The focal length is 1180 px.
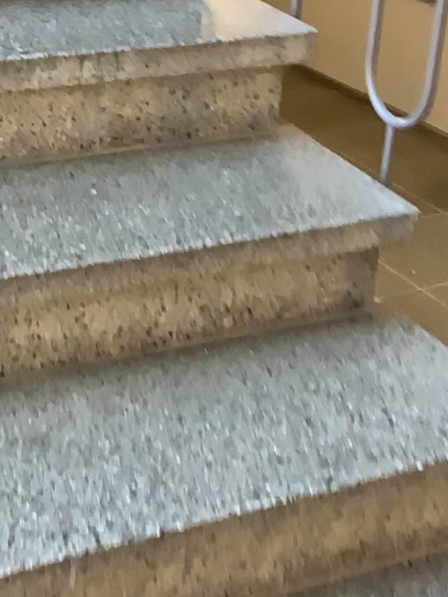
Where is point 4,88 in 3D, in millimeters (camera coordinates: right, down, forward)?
(-297, -285, 1568)

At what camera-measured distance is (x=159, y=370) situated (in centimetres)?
153

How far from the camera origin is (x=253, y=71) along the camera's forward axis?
5.72 ft

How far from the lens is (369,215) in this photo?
160cm

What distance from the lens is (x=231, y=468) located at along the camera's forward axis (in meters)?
1.33

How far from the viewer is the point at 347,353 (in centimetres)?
160

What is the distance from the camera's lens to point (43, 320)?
55.3 inches

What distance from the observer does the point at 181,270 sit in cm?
147

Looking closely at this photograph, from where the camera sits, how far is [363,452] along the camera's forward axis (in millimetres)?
1377

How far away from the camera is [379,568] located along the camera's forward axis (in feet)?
4.70
